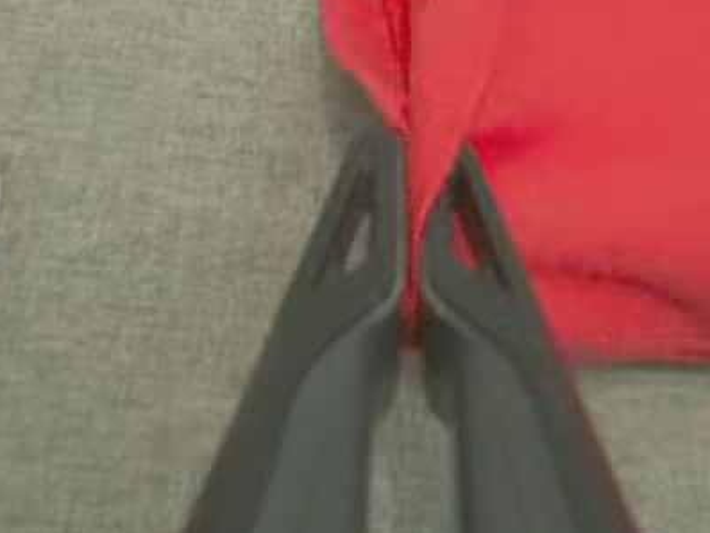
Input: Who's farther from the camera here, pixel column 11, row 33 or pixel column 56, row 431?
Output: Pixel column 11, row 33.
Input: the camera and pixel column 109, row 181 less than 0.3 m apart? Yes or no?
Output: Yes.
Input: Depth to pixel column 210, row 342, please. I need it in m.
Output: ~0.133 m.
Input: what's the real distance pixel column 56, row 431 to pixel column 149, row 297
I need it in m.
Output: ~0.023 m.
Input: Pixel column 244, row 278 is how far from the camera (m)?
Output: ~0.139 m.
